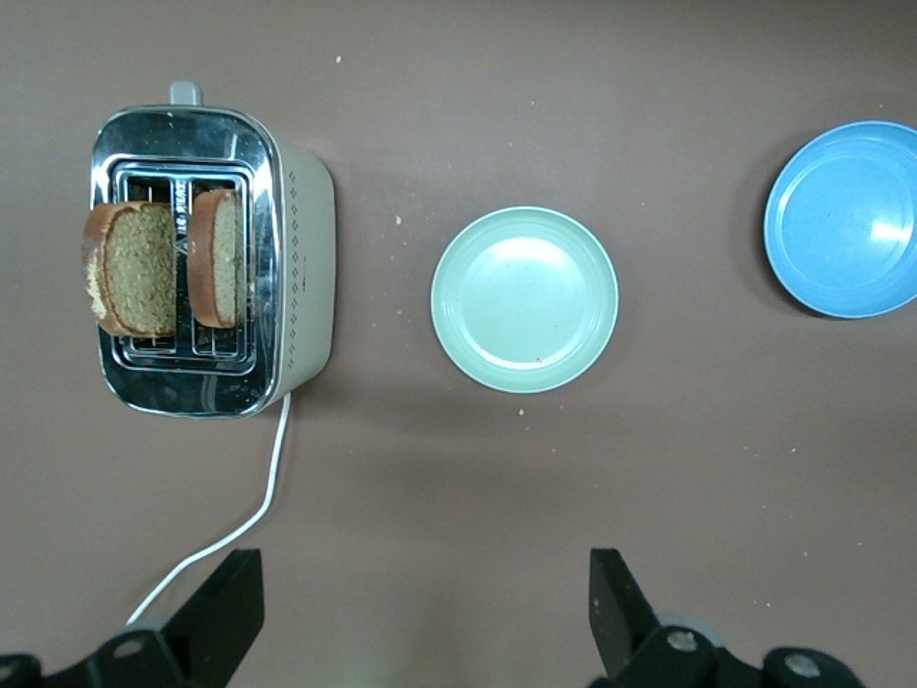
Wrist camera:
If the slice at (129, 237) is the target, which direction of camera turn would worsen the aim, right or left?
Right.
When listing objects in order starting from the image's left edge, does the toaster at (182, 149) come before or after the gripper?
Before.
